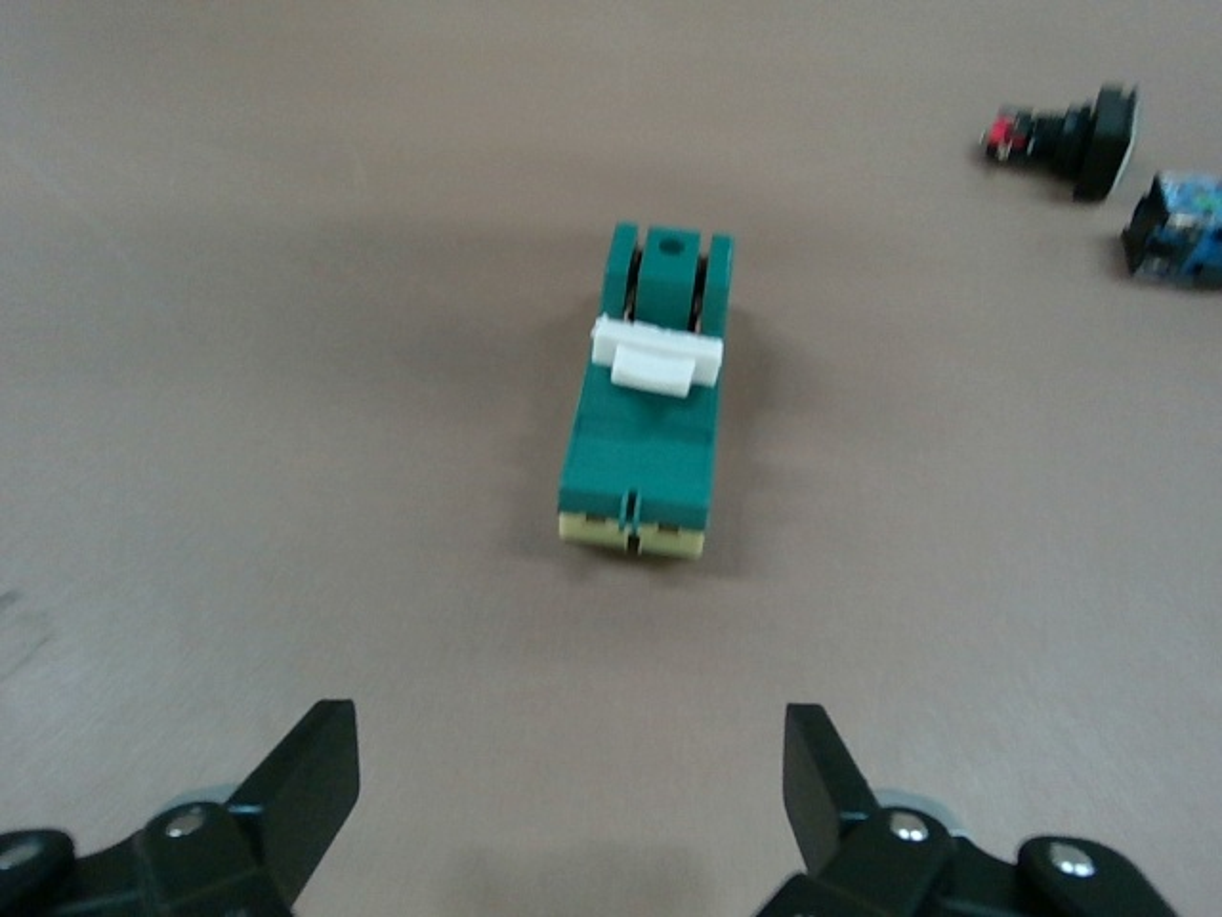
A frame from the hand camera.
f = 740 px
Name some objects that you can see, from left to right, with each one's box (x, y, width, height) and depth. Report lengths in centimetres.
green terminal block: [558, 224, 175, 334], 20.9 cm
blue electronic component: [1121, 172, 101, 116], 30.2 cm

